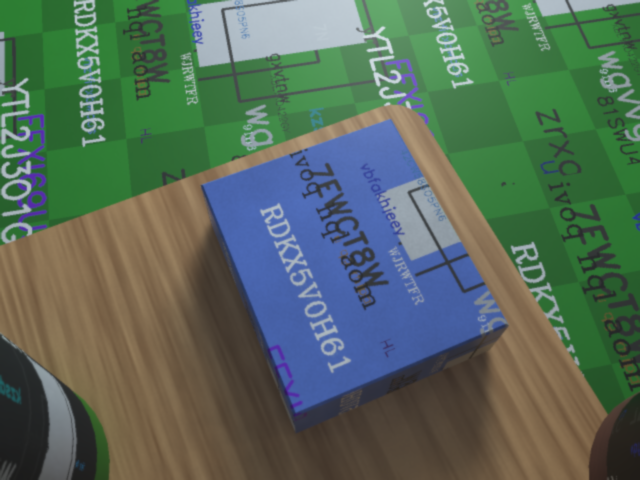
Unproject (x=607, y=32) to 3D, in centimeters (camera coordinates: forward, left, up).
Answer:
(30.4, -12.7, 9.1)

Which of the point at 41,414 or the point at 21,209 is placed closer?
the point at 41,414

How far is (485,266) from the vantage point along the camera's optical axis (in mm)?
253

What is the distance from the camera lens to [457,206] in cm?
26.4

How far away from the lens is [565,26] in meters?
0.305

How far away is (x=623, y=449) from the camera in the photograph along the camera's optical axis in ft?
0.649

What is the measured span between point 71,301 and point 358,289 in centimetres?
10.4

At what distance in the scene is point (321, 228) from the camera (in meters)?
0.228

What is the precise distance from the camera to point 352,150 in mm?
242

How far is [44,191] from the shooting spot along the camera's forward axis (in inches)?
10.41

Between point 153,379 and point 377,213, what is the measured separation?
0.094 metres

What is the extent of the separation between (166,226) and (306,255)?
64mm

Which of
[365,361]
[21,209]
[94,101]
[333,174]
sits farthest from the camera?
[94,101]

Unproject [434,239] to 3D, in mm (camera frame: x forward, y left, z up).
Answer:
(227, -38, 0)

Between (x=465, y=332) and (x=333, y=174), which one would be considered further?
(x=333, y=174)

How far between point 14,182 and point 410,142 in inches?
6.12

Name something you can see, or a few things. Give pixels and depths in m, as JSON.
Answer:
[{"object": "box", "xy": [349, 272], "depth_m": 0.221}]

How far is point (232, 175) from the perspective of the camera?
0.236m
